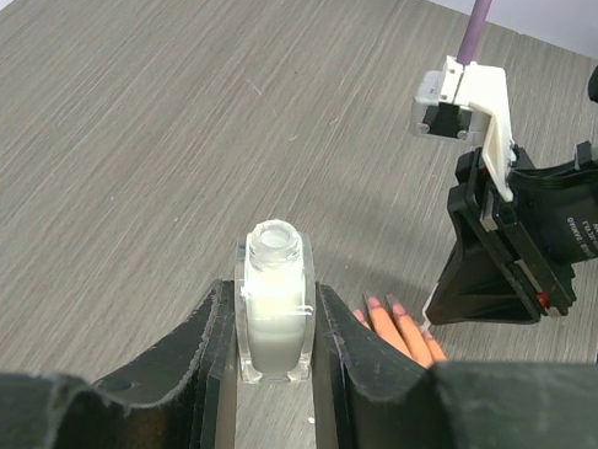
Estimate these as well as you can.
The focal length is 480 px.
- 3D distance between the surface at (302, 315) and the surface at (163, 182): 14.0 in
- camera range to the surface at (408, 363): 3.4 in
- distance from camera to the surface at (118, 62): 20.4 in
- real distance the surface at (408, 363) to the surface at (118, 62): 20.6 in
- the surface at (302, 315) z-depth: 4.7 in
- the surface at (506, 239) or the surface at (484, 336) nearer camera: the surface at (506, 239)
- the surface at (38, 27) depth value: 21.2 in
